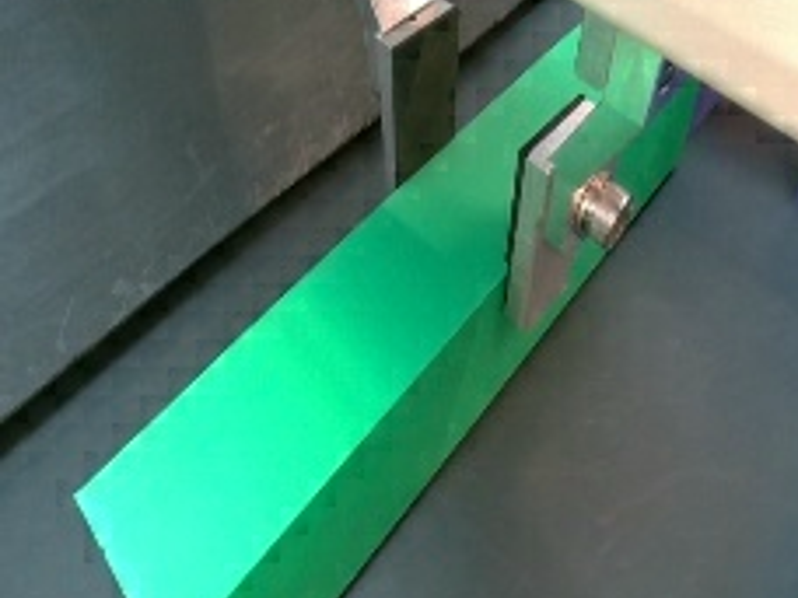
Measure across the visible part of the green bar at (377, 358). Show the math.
True size ≈ 5.2 cm
Endpoints: (301, 282), (459, 440)
Size in pixels = sqrt((459 - 301)^2 + (440 - 282)^2) = 223 px
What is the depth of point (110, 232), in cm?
17.0
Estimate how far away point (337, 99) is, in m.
0.210
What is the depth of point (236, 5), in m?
0.191
